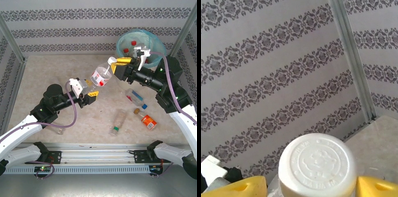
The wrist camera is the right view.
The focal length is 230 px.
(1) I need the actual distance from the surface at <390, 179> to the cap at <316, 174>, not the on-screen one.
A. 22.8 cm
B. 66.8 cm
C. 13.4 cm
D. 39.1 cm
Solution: B
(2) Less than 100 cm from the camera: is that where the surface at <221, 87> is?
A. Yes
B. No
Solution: A
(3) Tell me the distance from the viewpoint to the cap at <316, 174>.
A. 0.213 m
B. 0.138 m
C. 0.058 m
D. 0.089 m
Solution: D
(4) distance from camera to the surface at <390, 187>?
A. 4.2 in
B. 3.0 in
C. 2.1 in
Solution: B
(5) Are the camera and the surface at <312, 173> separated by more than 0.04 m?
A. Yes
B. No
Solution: A
